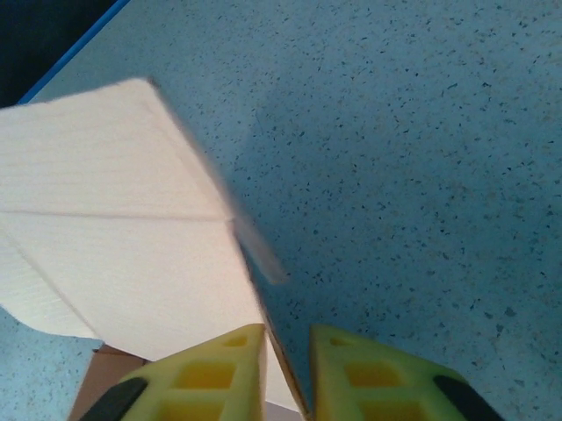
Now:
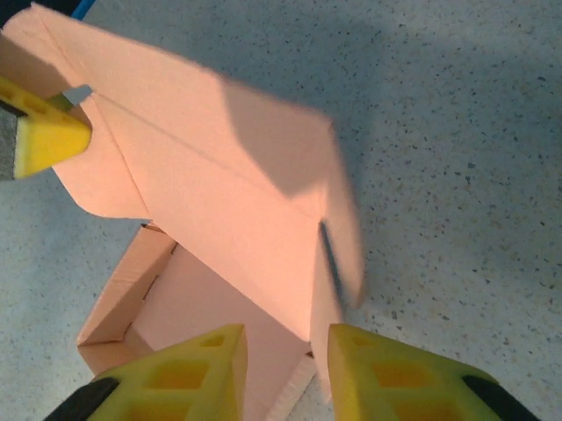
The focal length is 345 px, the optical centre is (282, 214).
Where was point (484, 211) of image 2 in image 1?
[505, 383]
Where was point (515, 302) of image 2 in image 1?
out of view
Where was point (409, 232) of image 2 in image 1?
hidden
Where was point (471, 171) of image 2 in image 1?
[508, 320]
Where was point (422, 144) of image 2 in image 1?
[457, 256]
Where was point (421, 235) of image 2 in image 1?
hidden
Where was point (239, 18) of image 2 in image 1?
[302, 18]
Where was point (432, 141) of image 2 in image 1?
[470, 257]
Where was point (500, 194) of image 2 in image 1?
[536, 370]
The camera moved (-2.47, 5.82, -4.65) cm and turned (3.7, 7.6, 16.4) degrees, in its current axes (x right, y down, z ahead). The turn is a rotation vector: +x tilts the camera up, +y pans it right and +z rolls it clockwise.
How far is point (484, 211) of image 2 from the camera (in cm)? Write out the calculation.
Same point in image 1: (505, 383)
Lens distortion: small
Without the rotation = (505, 383) rotated by (-3.7, -7.6, -16.4) degrees = (489, 335)
Parallax in y = 335 − 211 = 124 px
Pixels from centre = 335 − 214 = 121 px
Depth = (focal length × move down − pixels from centre × move ahead) ÷ parallax = (345 × 5.82 − 121 × (-4.65)) ÷ 124 = (2007.9 − (-562.65)) ÷ 124 = 2570.55 ÷ 124 = 20.7 cm
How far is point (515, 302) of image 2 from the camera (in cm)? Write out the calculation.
Same point in image 1: out of view, so can't triangulate
Estimated depth ≈ 18.4 cm
